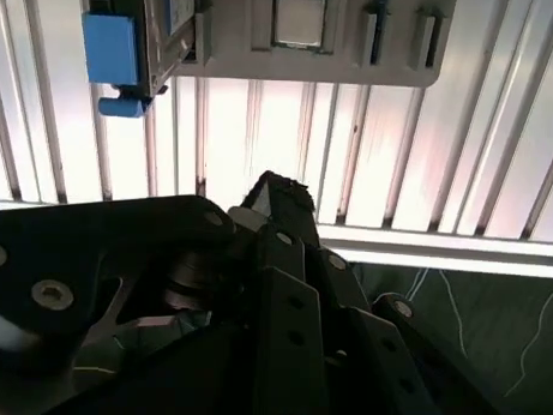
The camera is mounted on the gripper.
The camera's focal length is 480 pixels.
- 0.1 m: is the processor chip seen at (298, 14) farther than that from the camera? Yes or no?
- yes
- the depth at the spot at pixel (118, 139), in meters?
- 0.376 m.
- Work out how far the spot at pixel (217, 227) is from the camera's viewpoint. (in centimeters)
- Close to 11.0 cm.
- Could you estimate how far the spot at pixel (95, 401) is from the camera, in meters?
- It's about 0.061 m away.
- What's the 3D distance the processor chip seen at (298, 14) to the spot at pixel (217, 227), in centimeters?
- The distance is about 24.6 cm.
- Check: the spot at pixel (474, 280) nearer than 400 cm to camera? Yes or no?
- yes
